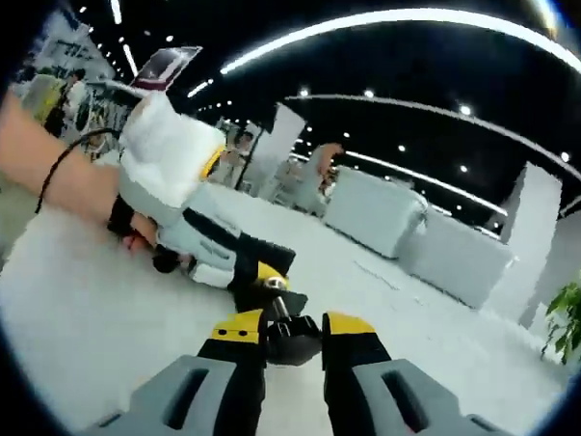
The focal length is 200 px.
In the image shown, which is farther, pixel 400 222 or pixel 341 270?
pixel 400 222

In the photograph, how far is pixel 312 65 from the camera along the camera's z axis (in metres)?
2.896

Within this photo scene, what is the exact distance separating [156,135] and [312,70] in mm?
4033

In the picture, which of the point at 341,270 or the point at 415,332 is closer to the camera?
the point at 415,332

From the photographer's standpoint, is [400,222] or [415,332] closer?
[415,332]

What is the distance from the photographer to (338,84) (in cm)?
312.8

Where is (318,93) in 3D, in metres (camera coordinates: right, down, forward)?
(0.572, -2.649, 3.709)

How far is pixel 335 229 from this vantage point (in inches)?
35.23

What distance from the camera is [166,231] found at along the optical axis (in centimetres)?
12.2

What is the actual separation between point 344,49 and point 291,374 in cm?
341.4

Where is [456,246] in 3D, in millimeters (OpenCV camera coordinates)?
(550, 99, 508)

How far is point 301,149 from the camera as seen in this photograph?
4966mm

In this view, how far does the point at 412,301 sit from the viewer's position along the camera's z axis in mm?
344

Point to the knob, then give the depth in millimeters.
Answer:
(291, 341), 91 millimeters

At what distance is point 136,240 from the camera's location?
0.136 m

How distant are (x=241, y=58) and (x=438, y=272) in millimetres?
4258

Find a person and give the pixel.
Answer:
[323,170]

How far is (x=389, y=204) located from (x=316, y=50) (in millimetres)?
3204

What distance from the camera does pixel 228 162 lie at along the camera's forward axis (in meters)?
1.917
